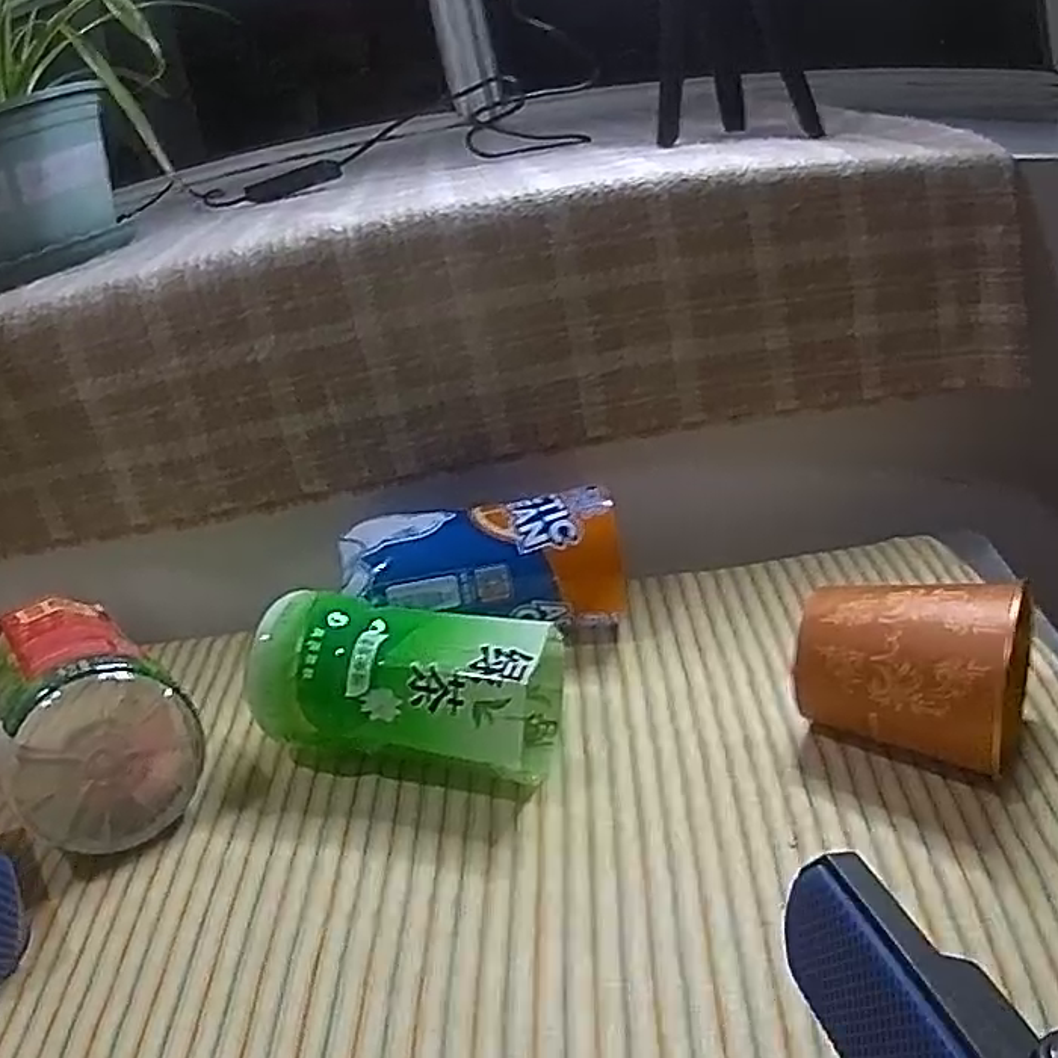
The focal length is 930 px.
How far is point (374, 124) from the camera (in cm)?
112.5
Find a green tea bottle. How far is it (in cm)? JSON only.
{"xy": [340, 674], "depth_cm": 35.8}
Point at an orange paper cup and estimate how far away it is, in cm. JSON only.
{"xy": [919, 668], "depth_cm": 28.6}
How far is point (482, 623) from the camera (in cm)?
35.8
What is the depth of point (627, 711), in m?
0.385
